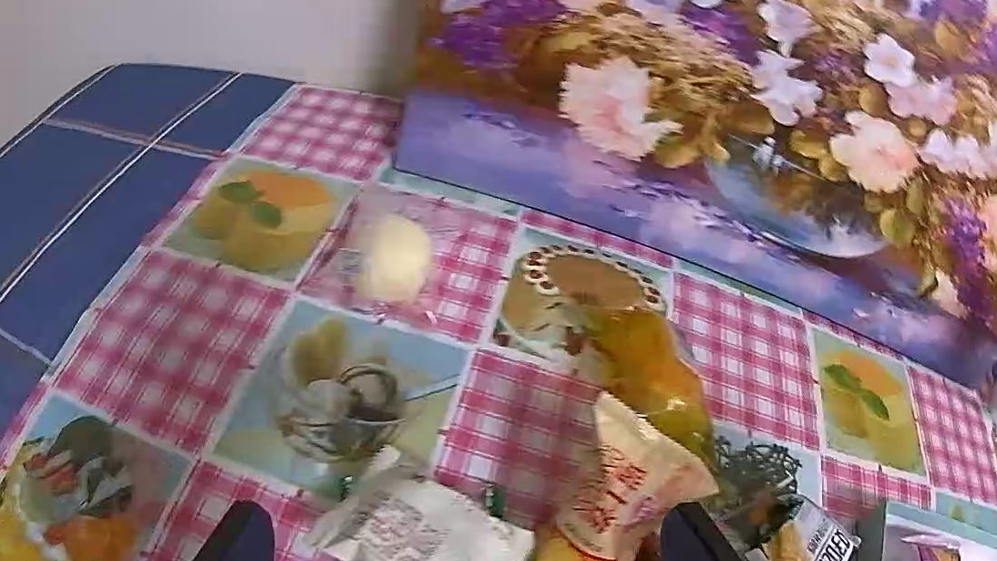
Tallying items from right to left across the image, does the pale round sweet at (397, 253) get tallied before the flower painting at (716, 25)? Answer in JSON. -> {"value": "no"}
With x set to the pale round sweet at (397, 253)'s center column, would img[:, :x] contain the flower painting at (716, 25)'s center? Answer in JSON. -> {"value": "no"}
